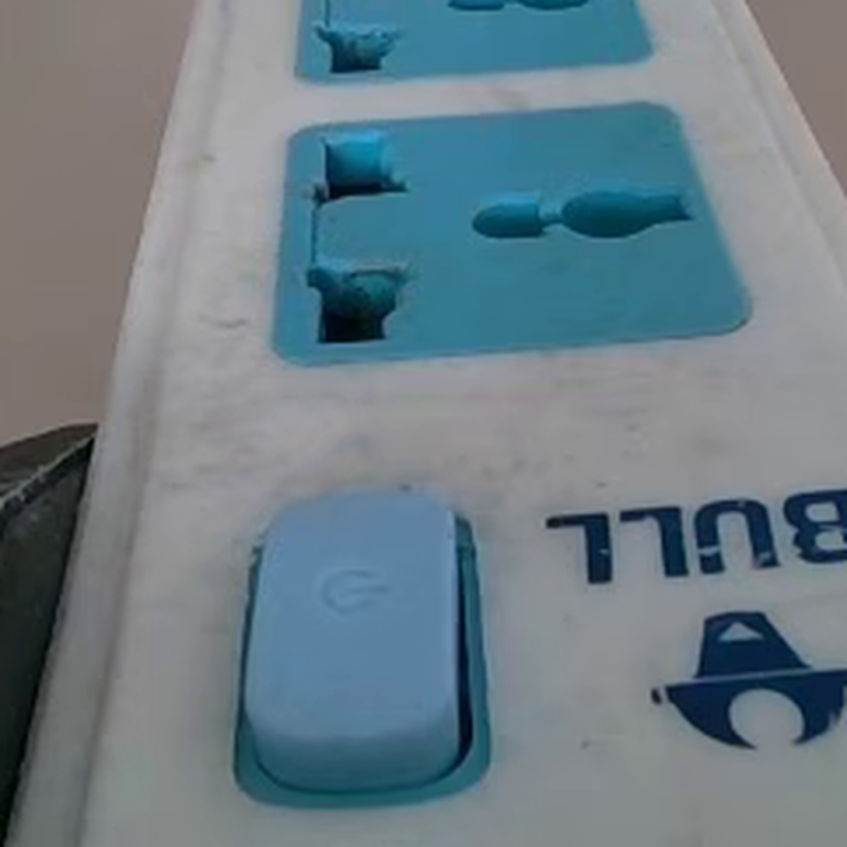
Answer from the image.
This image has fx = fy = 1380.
gripper opening for the switch (mm) = 11
the switch depth estimate (mm) = 73
